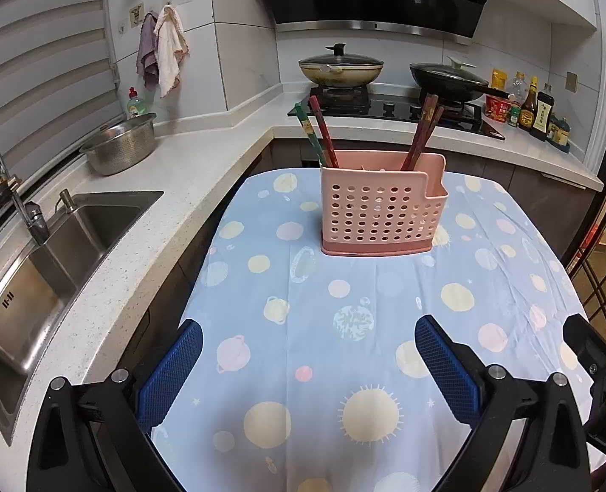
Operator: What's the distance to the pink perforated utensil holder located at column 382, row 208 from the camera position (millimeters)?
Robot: about 333 millimetres
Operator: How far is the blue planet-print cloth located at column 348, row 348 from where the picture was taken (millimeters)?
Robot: about 286 millimetres
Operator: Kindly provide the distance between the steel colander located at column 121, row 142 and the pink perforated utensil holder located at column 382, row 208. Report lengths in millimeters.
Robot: about 685 millimetres
